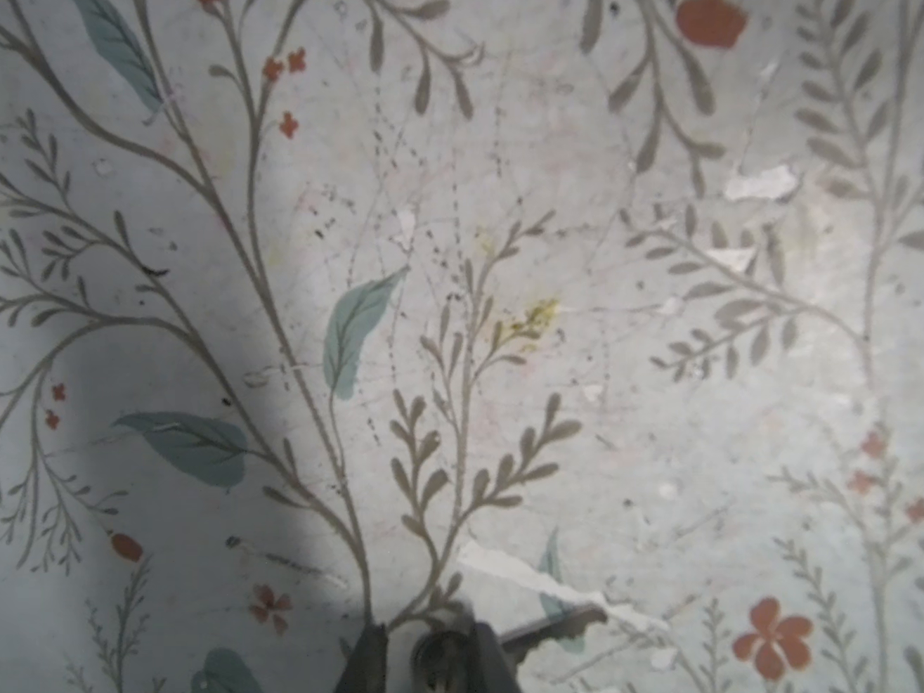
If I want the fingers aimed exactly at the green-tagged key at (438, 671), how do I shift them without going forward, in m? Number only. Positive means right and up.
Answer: 0.004, -0.009
